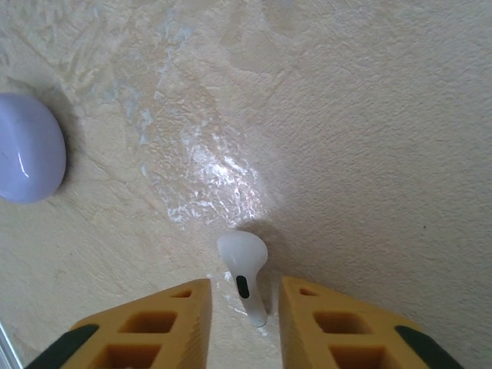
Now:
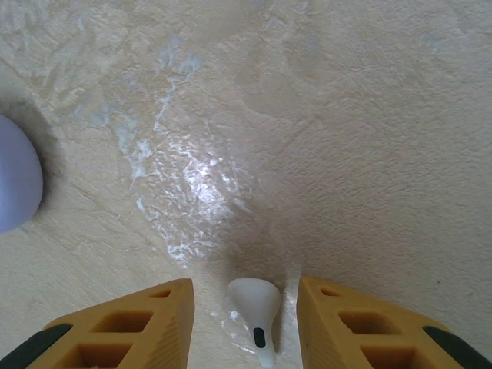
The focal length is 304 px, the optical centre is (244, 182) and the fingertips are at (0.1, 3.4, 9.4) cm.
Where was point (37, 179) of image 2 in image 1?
[61, 155]
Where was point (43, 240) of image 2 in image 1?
[67, 212]
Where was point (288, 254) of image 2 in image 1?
[275, 208]
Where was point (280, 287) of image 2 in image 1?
[268, 243]
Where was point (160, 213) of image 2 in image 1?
[161, 177]
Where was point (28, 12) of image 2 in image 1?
[56, 9]
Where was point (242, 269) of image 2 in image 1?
[233, 227]
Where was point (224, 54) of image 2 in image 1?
[210, 20]
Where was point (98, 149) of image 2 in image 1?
[109, 122]
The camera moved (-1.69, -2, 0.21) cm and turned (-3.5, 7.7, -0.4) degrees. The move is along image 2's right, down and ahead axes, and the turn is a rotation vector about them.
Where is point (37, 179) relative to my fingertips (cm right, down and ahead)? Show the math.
Same point in image 1: (61, 155)
Lens distortion: small
Without the rotation = (61, 155) rotated by (3.5, -7.7, 0.4) degrees = (-1, 131)
Parallax in y = 131 - 179 = -48 px
Pixels from centre = 131 - 182 = -51 px
Depth = (focal length × move down - pixels from centre × move ahead) / parallax = (304 × (-2) - (-51) × 0.21) / (-48) = (-608 - (-10.71)) / (-48) = -597.29 / (-48) = 12.4 cm
Right of the camera = (x - centre x) × depth / focal length = (37 - 244) × 12.4 / 304 = -8.4 cm
Down from the camera = (y - centre y) × depth / focal length = (179 - 182) × 12.4 / 304 = -0.1 cm
From the fingertips = (right, down, depth) - fingertips = (-8.4, -0.1, 12.4) - (0.1, 3.4, 9.4) = (-8.5, -3.5, 3.0) cm
Between the fingers? no
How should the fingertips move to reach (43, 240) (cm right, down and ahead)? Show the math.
Same point in image 1: (67, 212)
Lens distortion: small
Without the rotation = (67, 212) rotated by (3.5, -7.7, 0.4) degrees = (8, 194)
Parallax in y = 194 - 240 = -46 px
Pixels from centre = 194 - 182 = 12 px
Depth = (focal length × move down - pixels from centre × move ahead) / parallax = (304 × (-2) - 12 × 0.21) / (-46) = (-608 - 2.52) / (-46) = -610.52 / (-46) = 13.3 cm
Right of the camera = (x - centre x) × depth / focal length = (43 - 244) × 13.3 / 304 = -8.8 cm
Down from the camera = (y - centre y) × depth / focal length = (240 - 182) × 13.3 / 304 = 2.5 cm
From the fingertips = (right, down, depth) - fingertips = (-8.8, 2.5, 13.3) - (0.1, 3.4, 9.4) = (-8.9, -0.9, 3.9) cm
Between the fingers? no
